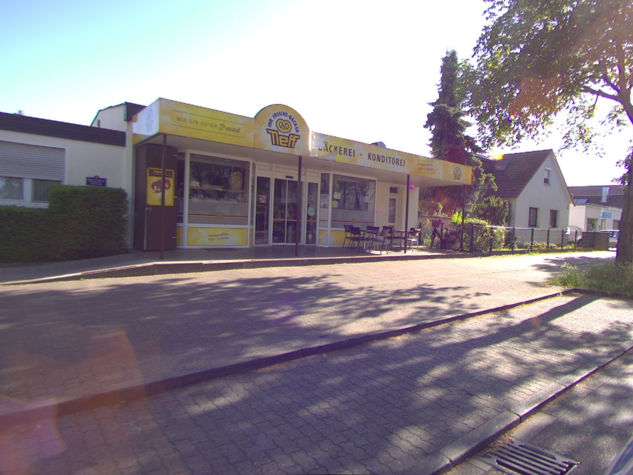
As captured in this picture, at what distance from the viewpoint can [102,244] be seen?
908 centimetres

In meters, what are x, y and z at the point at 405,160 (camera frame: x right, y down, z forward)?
(2.99, -2.49, 12.96)

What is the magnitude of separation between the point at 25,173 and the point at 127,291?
17.3 feet

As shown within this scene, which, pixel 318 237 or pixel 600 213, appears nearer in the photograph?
pixel 318 237

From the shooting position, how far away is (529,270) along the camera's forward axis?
1152 cm

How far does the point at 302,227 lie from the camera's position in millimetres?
13320

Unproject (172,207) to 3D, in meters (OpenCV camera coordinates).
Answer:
(-3.65, -0.75, 10.17)

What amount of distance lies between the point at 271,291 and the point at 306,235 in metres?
8.69

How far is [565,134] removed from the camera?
12.9 metres

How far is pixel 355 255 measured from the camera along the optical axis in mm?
11453

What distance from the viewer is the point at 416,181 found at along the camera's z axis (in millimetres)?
17122

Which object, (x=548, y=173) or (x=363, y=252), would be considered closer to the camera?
(x=363, y=252)

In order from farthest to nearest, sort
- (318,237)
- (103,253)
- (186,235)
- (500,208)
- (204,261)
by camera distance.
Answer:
1. (500,208)
2. (318,237)
3. (186,235)
4. (103,253)
5. (204,261)

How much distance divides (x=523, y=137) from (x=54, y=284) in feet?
40.5

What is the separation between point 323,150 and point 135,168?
197 inches

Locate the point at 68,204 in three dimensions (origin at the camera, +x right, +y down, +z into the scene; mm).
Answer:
(-5122, -661, 8388)

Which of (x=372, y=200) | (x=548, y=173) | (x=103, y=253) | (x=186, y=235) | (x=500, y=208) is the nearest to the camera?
(x=103, y=253)

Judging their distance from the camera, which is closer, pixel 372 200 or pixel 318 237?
pixel 318 237

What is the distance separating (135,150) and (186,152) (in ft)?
4.33

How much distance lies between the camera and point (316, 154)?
427 inches

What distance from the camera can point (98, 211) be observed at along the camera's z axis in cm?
877

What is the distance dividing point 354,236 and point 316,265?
10.0 ft

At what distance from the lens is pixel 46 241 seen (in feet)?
27.1
